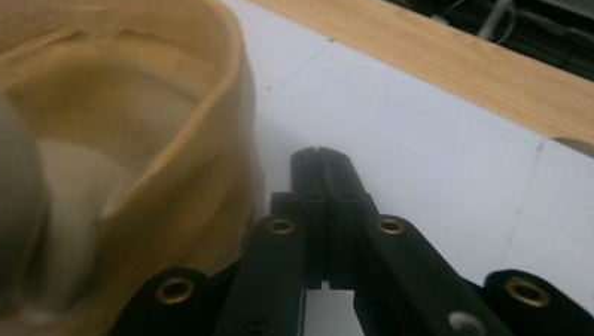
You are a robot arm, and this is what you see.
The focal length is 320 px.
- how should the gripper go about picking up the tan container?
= open the jaws, put one on each side of its rim, and close them gently.
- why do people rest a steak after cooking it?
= resting lets the juices settle so less runs out when you cut it.
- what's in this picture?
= a black gripper points down at a white surface with a wooden edge, next to a yellowish-tan open container with something pale inside it.
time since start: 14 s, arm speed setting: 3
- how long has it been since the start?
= it's been 14 seconds since the start.
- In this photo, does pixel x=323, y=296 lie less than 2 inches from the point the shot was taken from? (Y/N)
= N.
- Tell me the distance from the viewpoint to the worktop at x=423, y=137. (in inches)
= 6.0
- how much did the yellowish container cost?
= i can't tell its price from a photo.
